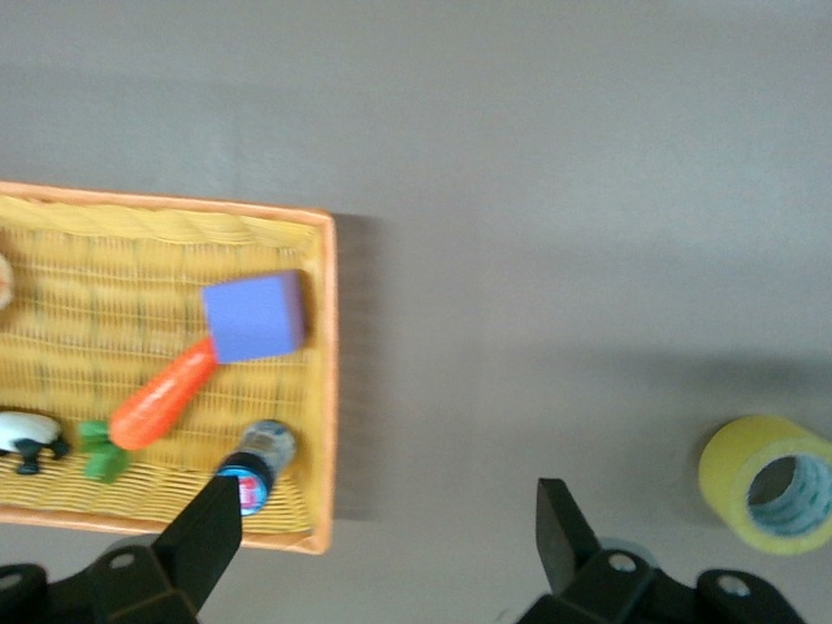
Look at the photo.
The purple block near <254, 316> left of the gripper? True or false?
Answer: True
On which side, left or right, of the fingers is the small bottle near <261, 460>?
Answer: Left
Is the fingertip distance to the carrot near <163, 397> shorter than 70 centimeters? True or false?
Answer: True
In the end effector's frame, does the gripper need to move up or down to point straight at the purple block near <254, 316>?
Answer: Up
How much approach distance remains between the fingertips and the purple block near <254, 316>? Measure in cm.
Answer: 22.1 centimeters
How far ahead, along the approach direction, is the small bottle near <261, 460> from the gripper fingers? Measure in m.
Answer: 0.225 meters
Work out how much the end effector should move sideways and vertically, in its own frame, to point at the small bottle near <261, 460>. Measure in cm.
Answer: 11.4 centimeters to the left / 7.0 centimeters down
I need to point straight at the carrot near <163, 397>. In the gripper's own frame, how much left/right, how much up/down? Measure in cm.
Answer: 20.7 centimeters to the left / 2.8 centimeters down
